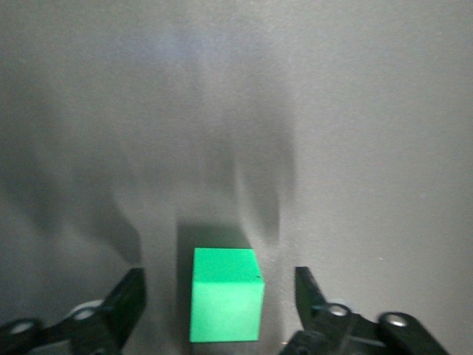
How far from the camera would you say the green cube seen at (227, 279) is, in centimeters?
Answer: roughly 13.9 cm
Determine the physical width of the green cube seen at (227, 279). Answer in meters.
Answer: roughly 0.034 m
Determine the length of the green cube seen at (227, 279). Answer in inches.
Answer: roughly 1.9 in
